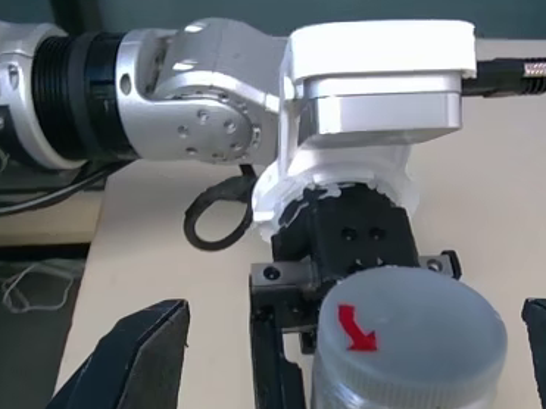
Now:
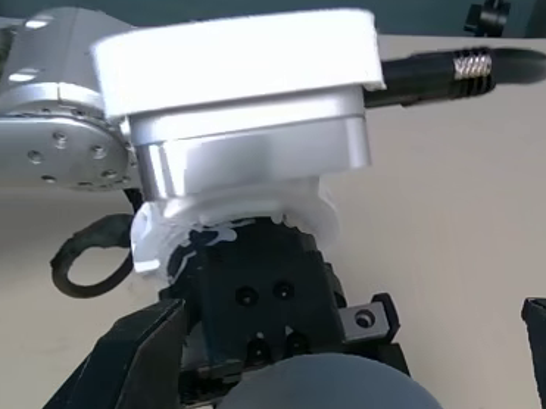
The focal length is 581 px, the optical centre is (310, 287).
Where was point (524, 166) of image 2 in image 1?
out of view
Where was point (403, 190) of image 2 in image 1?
[485, 178]
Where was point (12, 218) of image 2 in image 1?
[134, 194]
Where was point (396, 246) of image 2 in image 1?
[477, 227]
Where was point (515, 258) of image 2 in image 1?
out of view
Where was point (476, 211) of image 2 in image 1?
out of view
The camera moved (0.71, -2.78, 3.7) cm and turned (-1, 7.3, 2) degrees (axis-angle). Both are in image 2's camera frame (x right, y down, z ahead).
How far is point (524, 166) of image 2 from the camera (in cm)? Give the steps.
In image 1: out of view, so can't triangulate
Depth by eye ≈ 51.2 cm
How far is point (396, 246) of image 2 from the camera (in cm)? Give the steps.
In image 1: (477, 227)
Lens distortion: small
Without the rotation = (477, 227) rotated by (1, -7.3, -2) degrees = (397, 214)
Disparity in y = 214 − 246 = -32 px
Pixels from centre = 214 − 287 = -73 px
Depth = (focal length × move down − pixels from centre × move ahead) / disparity = (581 × (-2.78) − (-73) × 3.7) / (-32) = (-1615.18 − (-270.1)) / (-32) = -1345.08 / (-32) = 42.0 cm
